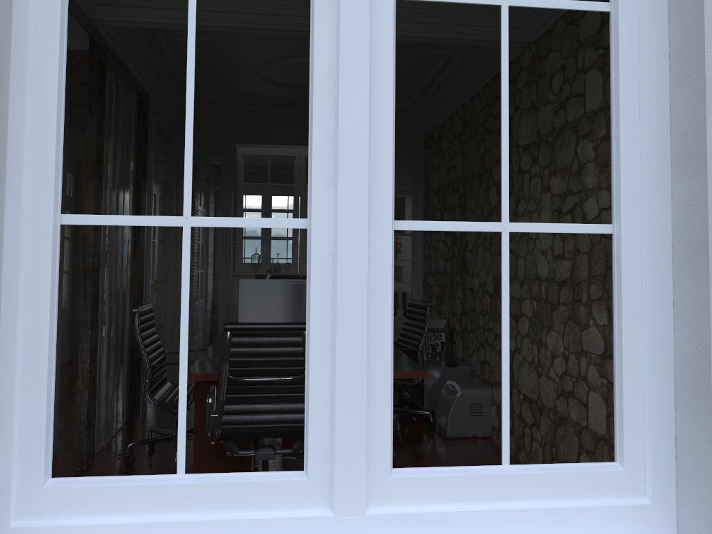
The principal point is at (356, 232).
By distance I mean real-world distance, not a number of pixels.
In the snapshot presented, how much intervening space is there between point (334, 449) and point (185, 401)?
34cm

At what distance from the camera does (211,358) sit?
3.78 m

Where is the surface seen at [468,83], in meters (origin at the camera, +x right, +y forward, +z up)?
(0.97, 5.30, 1.28)

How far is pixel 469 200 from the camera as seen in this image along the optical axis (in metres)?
5.36

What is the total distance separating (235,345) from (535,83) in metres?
2.50

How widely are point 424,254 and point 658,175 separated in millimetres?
5628

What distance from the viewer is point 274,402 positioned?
3.12m

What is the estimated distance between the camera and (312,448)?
1.36 meters

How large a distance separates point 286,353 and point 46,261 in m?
1.85

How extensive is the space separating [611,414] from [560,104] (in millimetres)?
1762

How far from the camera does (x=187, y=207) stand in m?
1.37

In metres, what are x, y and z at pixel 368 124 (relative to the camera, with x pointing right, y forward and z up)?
(0.03, 1.39, 0.25)

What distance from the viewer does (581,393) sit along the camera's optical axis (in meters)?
3.30

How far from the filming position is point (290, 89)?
5893mm

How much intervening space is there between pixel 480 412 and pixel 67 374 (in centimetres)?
498

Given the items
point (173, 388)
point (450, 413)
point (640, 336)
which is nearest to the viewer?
point (640, 336)

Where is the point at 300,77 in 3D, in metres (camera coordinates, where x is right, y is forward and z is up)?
(-0.51, 5.58, 1.41)

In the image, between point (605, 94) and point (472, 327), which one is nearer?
point (605, 94)

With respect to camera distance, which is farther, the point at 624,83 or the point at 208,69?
the point at 208,69

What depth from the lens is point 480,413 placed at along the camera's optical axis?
469cm

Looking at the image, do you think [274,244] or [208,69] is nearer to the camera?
[208,69]

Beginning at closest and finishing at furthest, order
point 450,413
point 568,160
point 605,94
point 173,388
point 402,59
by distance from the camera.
1. point 605,94
2. point 568,160
3. point 173,388
4. point 450,413
5. point 402,59

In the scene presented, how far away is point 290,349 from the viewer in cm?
306
